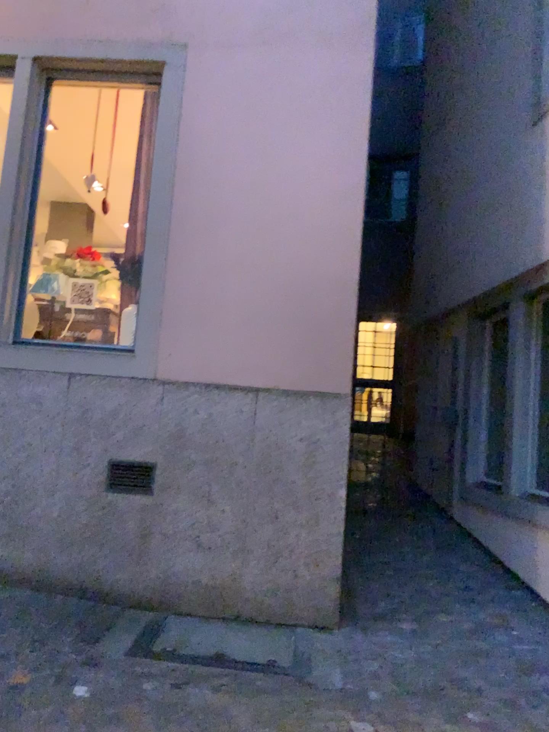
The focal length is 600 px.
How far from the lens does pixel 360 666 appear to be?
10.3ft

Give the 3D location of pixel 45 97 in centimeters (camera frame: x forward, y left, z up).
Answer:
(438, 165, 189)

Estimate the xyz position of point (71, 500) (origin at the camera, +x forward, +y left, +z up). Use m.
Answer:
(3.82, 1.28, -0.90)

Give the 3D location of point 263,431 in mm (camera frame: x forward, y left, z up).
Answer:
(3828, 65, -467)

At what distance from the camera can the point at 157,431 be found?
3861 millimetres

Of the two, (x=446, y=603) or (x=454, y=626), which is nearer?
(x=454, y=626)

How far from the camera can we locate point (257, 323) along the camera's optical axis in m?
3.94

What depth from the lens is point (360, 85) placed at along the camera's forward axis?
13.6 ft

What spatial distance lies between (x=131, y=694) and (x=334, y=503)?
64.0 inches

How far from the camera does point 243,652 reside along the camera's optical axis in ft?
10.5

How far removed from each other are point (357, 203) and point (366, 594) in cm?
264

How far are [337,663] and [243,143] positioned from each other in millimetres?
3232

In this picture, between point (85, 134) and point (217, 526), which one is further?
point (85, 134)

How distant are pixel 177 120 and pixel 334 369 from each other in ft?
6.59

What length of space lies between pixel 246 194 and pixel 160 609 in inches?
106

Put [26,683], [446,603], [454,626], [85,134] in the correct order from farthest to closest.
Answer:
[85,134] → [446,603] → [454,626] → [26,683]

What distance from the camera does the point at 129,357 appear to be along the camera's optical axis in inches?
156

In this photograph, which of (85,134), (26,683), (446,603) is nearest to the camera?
(26,683)

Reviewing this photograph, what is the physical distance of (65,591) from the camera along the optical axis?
3725 mm

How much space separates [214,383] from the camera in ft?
12.8

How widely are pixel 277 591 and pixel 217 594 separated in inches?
14.5

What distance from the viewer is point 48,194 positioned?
4.49 metres

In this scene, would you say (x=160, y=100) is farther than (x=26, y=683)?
Yes
